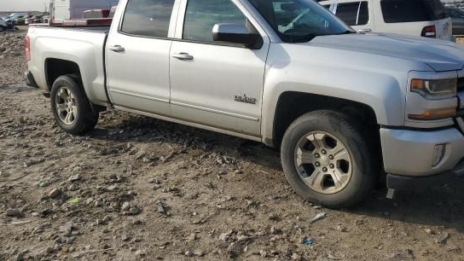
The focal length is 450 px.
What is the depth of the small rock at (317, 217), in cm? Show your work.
Edges: (309, 221), (325, 214)
Actual size ≈ 14.8 cm
Size in pixels = sqrt((325 - 309)^2 + (221 - 214)^2) = 17 px
Depth = focal length * actual size / size in pixels = 450 * 14.8 / 17 = 391.8 cm
